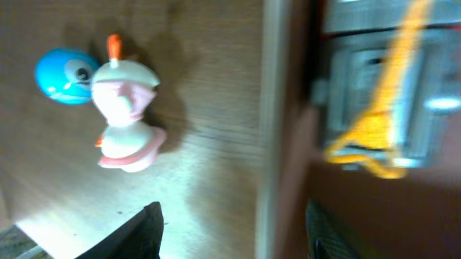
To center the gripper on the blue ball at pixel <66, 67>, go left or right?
Should be left.
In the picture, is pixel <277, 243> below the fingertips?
Yes.
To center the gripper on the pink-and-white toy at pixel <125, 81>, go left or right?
Should be left.
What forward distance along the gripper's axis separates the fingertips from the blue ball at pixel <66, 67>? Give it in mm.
164 millimetres or so.
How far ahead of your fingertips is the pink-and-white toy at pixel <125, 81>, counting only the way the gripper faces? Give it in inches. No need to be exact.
5 inches ahead.
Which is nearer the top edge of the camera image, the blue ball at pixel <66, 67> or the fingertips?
The blue ball at pixel <66, 67> is closer to the top edge than the fingertips.
